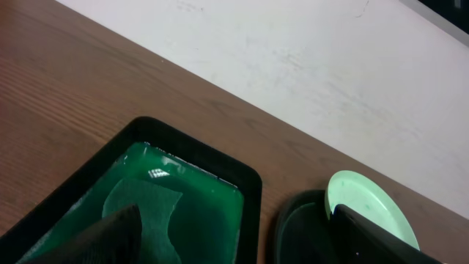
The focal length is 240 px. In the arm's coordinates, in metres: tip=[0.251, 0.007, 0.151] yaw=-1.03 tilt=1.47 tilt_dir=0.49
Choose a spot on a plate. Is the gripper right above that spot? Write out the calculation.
Plate: pixel (354, 191)
Spot straight below the gripper: below the image
Offset right in the image ≈ 0.315 m
Offset up in the image ≈ 0.257 m
Image right, in the arm's axes = (cos(yaw), sin(yaw)) = (cos(-1.03), sin(-1.03)) = (0.515, -0.857)
Image up, in the arm's axes = (-sin(yaw), cos(yaw)) = (0.857, 0.515)
Move = offset right × image right + offset up × image up = 0.315 × (0.515, -0.857) + 0.257 × (0.857, 0.515) = (0.382, -0.138) m
New position = tip + move = (0.251, 0.007) + (0.382, -0.138) = (0.633, -0.131) m
Length of the move = √(0.382² + (-0.138)²) = 0.406 m
Lined up (within 0.02 m)? 0.406 ≥ 0.02, so no
